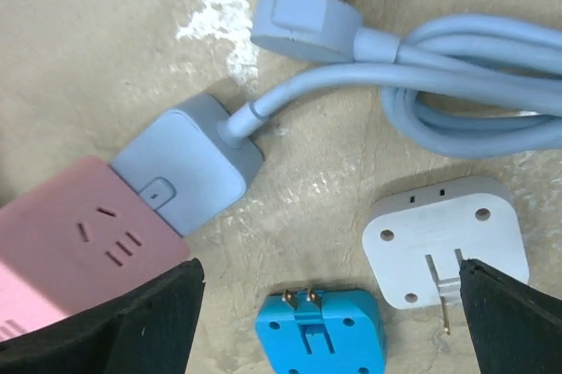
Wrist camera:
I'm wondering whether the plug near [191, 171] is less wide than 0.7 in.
no
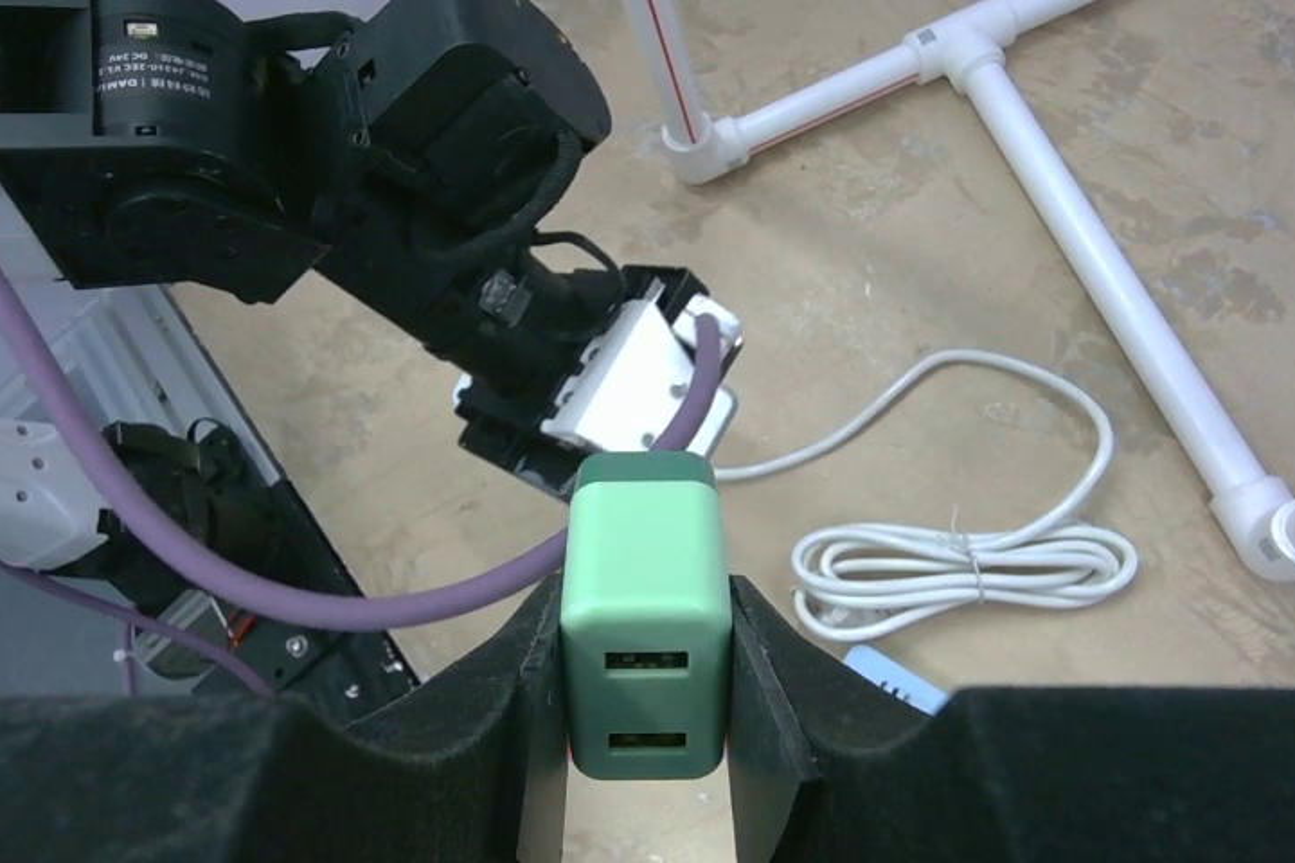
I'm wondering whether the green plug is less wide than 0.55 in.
no
